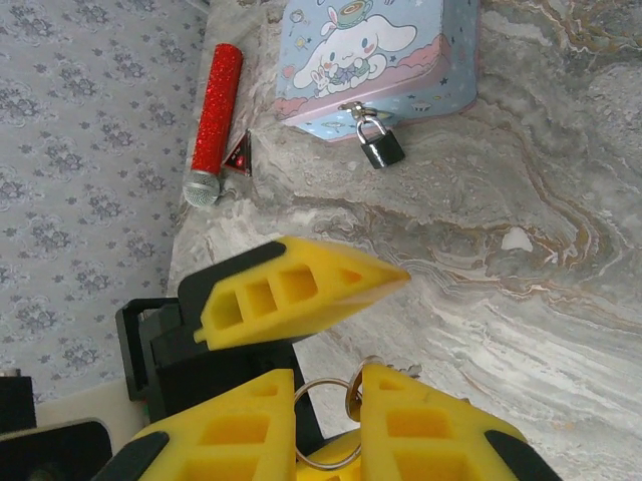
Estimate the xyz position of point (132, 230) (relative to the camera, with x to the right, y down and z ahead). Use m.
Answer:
(-0.312, -0.017, 0.643)

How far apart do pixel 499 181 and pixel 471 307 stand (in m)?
0.10

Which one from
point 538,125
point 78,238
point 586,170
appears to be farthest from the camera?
point 78,238

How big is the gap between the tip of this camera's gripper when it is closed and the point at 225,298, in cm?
4.7

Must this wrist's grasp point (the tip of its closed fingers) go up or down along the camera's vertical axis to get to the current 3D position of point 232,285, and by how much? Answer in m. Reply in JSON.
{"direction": "up", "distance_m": 0.022}

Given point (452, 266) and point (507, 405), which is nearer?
point (507, 405)

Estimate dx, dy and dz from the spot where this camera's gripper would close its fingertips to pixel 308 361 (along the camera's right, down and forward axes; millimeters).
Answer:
(-16, 90, 316)

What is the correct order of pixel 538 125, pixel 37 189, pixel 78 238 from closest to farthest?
pixel 538 125
pixel 37 189
pixel 78 238

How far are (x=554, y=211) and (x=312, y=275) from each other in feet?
0.74

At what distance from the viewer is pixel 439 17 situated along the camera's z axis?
0.889ft

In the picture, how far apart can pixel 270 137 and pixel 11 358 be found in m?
0.46

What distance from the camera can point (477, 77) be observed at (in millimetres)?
324

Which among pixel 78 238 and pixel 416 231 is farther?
pixel 78 238

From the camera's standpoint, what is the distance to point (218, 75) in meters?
0.55

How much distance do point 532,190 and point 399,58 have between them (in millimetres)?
139

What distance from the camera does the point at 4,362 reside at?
0.52 m

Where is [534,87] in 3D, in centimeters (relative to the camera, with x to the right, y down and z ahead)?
(16.1, -11.7, 29.5)

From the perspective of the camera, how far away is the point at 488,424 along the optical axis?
0.212 ft

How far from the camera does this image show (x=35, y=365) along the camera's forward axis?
0.55 m

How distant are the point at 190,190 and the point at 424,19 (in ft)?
1.22

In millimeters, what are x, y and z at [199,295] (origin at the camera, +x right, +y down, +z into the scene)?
(-40, 17, 126)

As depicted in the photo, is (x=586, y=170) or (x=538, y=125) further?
(x=538, y=125)

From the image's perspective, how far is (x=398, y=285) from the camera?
11.8cm

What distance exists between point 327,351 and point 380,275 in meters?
0.30

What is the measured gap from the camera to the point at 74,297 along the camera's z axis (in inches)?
22.91

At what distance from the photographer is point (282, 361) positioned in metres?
0.17

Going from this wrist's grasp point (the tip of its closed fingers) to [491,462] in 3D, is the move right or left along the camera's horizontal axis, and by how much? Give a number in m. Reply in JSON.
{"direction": "right", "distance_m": 0.023}
